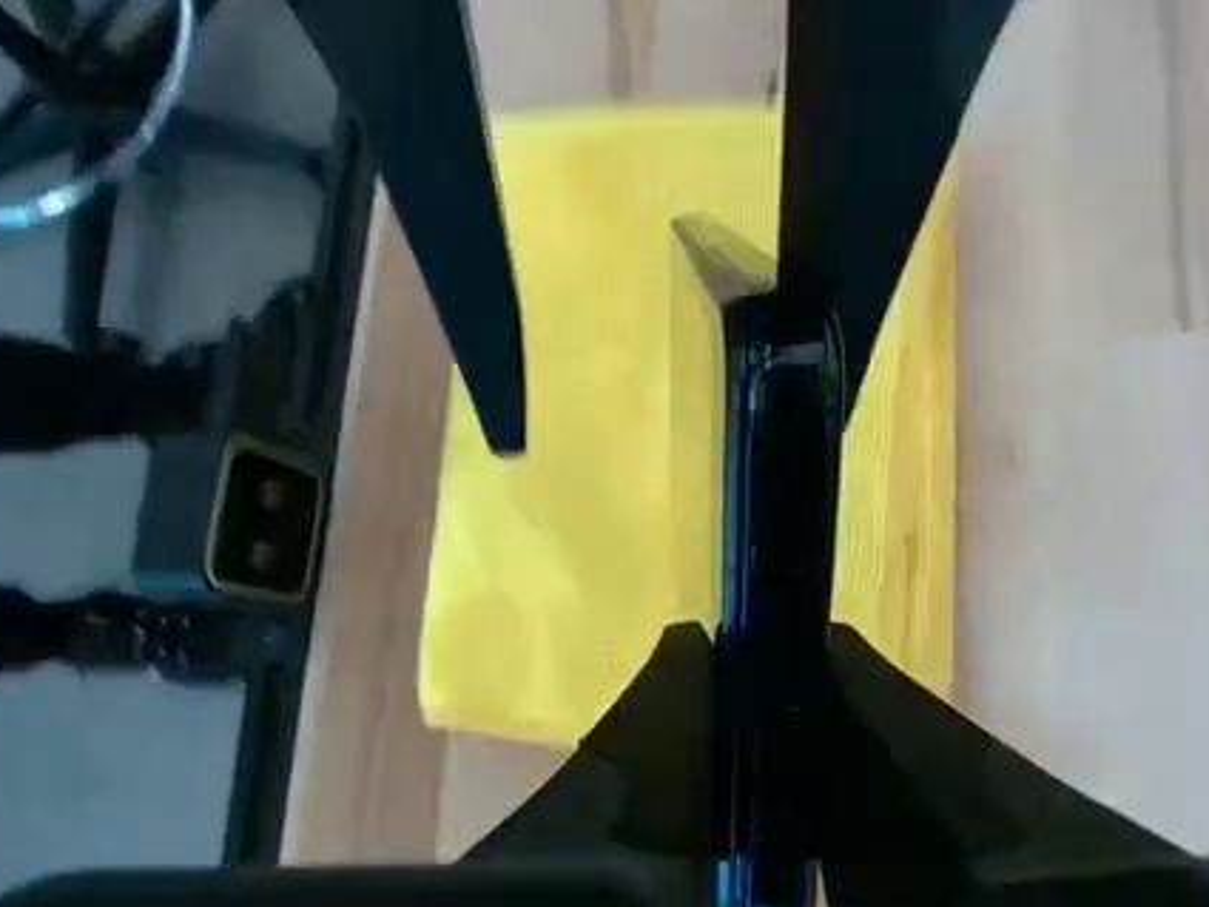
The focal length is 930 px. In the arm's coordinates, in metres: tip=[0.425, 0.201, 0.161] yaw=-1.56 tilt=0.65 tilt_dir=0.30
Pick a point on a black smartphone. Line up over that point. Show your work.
Black smartphone: pixel (778, 487)
Going straight down, the gripper lands at: (836, 726)
Error right in the picture ≈ 0.005 m (measured in the arm's xy plane; from this camera angle, the point appears left of the landing spot)
Error up in the picture ≈ 0.014 m
Picture right, in the arm's axes = (cos(yaw), sin(yaw)) = (cos(-1.56), sin(-1.56)) = (0.011, -1.000)
Picture up, in the arm's axes = (-sin(yaw), cos(yaw)) = (1.000, 0.011)
Move = error right × picture right + error up × picture up = 0.005 × (0.011, -1.000) + 0.014 × (1.000, 0.011) = (0.014, -0.005) m
New position = tip + move = (0.425, 0.201) + (0.014, -0.005) = (0.439, 0.196) m
Length of the move = √(0.014² + (-0.005)²) = 0.015 m
Lined up before moving (within 0.02 m)? 0.015 < 0.02, so yes
